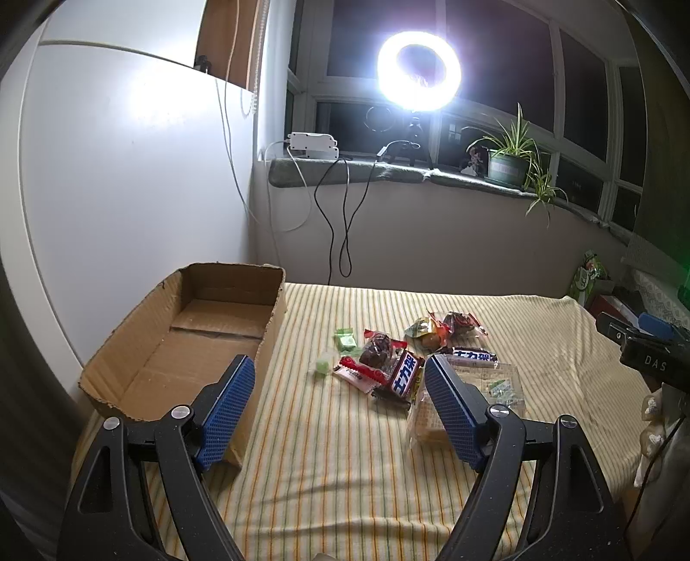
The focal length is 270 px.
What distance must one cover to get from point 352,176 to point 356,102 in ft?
2.885

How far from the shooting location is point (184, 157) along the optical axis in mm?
345

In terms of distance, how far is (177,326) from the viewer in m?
0.310

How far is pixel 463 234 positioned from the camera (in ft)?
2.325

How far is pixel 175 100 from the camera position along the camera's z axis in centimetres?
27.1

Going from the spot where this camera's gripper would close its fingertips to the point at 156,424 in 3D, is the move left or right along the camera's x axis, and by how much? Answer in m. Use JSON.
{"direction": "left", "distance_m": 0.057}

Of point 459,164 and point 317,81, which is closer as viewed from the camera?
point 317,81

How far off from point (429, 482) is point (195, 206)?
51.8 centimetres

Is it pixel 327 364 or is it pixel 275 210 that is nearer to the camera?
pixel 327 364

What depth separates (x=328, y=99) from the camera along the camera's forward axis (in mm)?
1154

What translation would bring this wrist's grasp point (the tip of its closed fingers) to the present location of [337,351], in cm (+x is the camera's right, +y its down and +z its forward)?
(-0.3, 4.5, 18.7)

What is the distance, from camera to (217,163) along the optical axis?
0.463 m

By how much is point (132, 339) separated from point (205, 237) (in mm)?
285

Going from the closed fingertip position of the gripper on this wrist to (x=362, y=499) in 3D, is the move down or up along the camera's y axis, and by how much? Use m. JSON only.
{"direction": "down", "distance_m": 0.132}

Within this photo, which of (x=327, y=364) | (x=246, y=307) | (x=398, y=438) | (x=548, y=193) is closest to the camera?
(x=398, y=438)

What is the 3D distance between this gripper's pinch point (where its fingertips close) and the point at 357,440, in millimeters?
131

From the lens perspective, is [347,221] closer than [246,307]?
No

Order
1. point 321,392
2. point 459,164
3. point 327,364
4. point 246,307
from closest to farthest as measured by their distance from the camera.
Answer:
point 321,392, point 327,364, point 246,307, point 459,164

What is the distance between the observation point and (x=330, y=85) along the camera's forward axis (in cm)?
110.8

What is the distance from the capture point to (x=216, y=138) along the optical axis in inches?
17.02

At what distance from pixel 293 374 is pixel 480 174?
1402mm

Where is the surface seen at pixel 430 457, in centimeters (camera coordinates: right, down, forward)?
(8.1, 15.4, 19.2)

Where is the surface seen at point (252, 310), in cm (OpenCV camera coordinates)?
(-12.6, 3.5, 36.6)

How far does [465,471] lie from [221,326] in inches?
12.89

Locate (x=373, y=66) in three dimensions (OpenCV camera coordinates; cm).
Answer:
(17.9, -118.1, 105.6)

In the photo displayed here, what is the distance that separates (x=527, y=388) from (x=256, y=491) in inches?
12.66

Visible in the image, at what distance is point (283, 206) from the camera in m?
0.705
